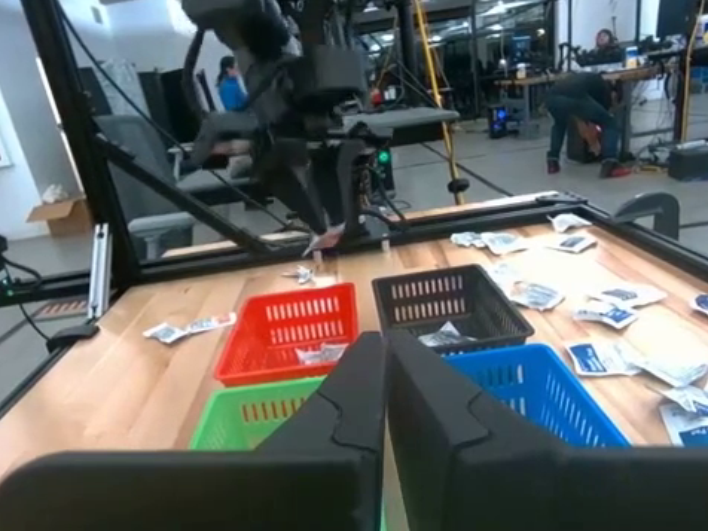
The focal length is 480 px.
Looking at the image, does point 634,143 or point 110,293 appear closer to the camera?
point 110,293

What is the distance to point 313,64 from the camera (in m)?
0.369

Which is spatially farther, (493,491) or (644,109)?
(644,109)

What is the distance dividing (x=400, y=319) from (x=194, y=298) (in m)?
0.327

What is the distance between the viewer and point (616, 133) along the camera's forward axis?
3297 mm

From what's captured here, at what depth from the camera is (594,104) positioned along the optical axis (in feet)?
10.570

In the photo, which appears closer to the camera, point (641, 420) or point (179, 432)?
point (641, 420)

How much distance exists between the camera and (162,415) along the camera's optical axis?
423 millimetres

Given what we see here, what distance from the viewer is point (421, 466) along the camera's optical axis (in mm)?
75

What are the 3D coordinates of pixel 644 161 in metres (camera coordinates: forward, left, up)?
(3.310, -1.980, 0.710)

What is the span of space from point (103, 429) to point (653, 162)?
12.282 ft

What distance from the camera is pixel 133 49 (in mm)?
3346

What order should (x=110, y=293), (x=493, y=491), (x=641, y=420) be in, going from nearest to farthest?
1. (x=493, y=491)
2. (x=641, y=420)
3. (x=110, y=293)

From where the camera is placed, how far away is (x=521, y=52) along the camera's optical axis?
3.880 m

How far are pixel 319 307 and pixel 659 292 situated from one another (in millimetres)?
354

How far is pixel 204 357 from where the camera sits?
1.689ft

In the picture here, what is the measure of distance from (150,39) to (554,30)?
3.030 metres

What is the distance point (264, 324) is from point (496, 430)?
447 millimetres

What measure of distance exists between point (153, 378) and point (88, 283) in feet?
0.985

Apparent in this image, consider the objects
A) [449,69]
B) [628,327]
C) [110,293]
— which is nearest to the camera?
[628,327]

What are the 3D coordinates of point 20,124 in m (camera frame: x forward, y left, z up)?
(3.496, 2.482, 1.049)

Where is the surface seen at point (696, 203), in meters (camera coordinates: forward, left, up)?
(2.663, -1.878, 0.342)

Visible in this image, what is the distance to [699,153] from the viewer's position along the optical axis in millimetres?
3000
